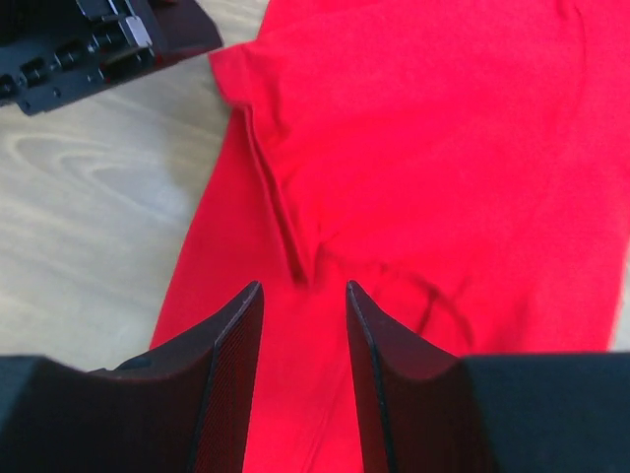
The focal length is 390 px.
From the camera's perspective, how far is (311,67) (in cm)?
23.1

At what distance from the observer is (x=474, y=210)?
221 millimetres

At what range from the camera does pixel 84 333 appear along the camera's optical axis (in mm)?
237

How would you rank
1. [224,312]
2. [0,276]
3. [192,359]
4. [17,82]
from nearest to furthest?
[192,359]
[224,312]
[17,82]
[0,276]

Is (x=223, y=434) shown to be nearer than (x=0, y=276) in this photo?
Yes

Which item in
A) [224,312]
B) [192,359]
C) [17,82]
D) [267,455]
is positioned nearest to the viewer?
[192,359]

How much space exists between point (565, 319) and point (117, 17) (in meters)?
0.249

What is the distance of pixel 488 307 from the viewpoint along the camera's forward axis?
0.714 ft

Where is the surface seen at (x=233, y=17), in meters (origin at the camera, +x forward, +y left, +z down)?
(0.246, 0.054, -0.142)

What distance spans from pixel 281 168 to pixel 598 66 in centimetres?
19.6

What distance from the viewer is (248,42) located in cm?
23.7

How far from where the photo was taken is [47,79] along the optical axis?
137 mm

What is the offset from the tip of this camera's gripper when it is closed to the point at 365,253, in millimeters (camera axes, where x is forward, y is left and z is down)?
(74, -34, -11)

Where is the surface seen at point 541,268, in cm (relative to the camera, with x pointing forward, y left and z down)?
(21.6, -12.6, 1.7)

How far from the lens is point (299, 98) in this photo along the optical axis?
231 millimetres

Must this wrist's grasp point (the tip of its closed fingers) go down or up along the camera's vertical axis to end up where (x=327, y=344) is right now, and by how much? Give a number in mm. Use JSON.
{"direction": "down", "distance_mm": 42}

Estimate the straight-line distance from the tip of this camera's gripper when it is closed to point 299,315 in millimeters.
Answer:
81

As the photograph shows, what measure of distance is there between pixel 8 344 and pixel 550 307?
32.6 centimetres

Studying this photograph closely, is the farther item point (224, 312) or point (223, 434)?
point (224, 312)

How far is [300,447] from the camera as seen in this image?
8.63 inches

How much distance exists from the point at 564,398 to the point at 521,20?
26.5 centimetres

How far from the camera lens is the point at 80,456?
0.044 m

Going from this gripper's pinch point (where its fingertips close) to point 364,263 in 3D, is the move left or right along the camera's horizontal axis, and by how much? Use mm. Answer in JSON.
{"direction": "right", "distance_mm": 33}

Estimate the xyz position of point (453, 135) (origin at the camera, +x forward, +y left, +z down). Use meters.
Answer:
(0.226, -0.080, -0.061)

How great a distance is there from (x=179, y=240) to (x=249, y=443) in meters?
0.126

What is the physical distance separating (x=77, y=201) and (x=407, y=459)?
254 mm
